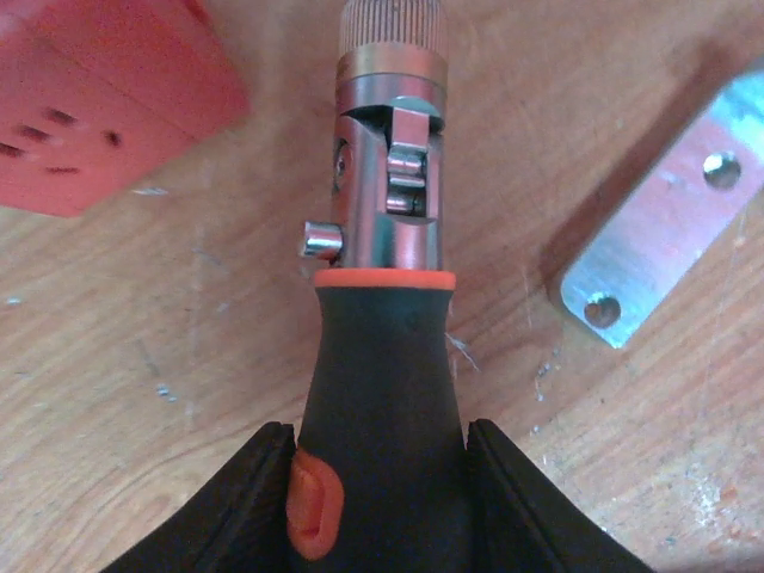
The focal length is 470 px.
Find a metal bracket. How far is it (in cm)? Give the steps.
Pixel: (669, 234)
Endpoints: (647, 173), (719, 236)
Span in pixels = √((719 - 647)² + (236 - 173)²) = 96 px
Real span ≈ 2.1 cm
Depth = focal length × real span / span in pixels = 470 × 2.1 / 96 = 10.3 cm
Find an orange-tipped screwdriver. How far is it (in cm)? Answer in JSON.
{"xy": [383, 359], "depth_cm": 7.4}
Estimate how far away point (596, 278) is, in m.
0.105
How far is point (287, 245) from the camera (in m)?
0.122
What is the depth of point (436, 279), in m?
0.078
